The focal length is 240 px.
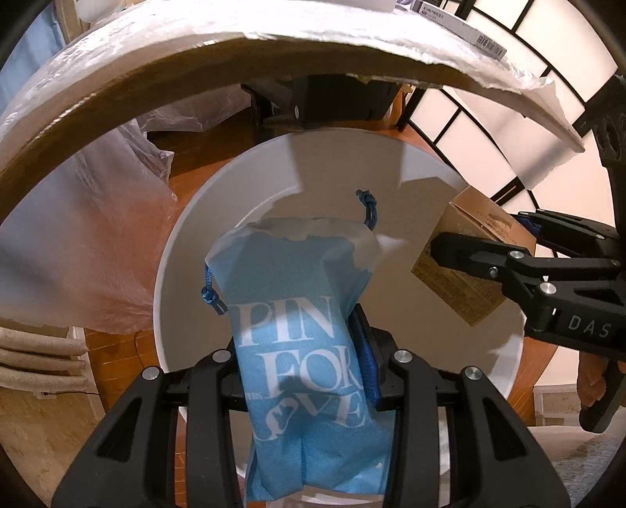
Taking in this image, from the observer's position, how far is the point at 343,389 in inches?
2.47

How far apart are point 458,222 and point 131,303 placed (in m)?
0.541

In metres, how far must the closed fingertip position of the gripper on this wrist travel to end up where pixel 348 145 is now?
0.132

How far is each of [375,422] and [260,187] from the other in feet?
0.552

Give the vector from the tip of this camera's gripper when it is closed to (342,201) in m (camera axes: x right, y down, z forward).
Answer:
(0.027, -0.081, 0.074)

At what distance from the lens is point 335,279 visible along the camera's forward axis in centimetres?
8.9

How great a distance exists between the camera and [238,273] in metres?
0.085

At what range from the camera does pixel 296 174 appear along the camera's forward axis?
0.606 ft

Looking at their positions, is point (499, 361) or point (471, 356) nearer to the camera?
point (499, 361)

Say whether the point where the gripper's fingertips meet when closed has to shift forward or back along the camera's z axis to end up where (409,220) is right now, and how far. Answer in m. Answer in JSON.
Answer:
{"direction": "forward", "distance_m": 0.077}

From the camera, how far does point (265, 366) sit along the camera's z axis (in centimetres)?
6.6

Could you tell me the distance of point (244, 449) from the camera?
106 millimetres

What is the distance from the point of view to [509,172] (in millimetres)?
804

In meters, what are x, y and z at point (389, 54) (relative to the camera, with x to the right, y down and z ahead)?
(0.024, -0.061, 0.051)

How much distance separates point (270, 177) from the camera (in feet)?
0.584

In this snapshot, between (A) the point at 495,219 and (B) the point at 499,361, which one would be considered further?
(B) the point at 499,361

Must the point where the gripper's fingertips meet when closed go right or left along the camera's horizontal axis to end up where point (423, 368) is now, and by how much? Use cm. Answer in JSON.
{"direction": "right", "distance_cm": 3.8}

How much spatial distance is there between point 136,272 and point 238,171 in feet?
1.446

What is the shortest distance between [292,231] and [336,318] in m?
0.041

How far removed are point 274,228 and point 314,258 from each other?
0.024 metres

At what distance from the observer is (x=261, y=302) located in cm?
7.6

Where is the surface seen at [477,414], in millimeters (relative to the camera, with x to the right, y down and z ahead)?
(46, 44, 43)

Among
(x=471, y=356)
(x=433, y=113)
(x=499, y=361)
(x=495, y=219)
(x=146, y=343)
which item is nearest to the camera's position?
(x=495, y=219)

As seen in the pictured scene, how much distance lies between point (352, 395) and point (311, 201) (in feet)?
0.538

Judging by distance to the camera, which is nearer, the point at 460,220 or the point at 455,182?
the point at 460,220

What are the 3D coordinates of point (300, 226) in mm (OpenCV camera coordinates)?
(-4, -12, 100)

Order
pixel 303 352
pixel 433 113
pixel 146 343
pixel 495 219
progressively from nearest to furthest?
1. pixel 303 352
2. pixel 495 219
3. pixel 146 343
4. pixel 433 113
